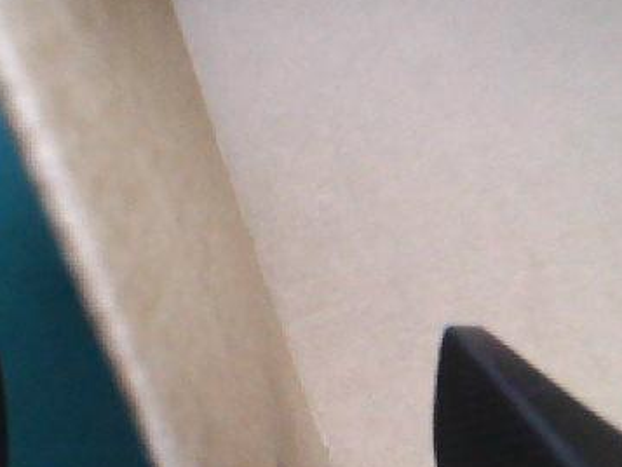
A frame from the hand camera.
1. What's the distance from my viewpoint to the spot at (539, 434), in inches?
~3.7 inches
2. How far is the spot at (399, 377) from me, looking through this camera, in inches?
~8.2 inches
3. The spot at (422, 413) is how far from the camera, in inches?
~8.4 inches
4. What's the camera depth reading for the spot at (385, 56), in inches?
~7.3 inches
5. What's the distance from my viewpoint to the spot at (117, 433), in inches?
~7.9 inches
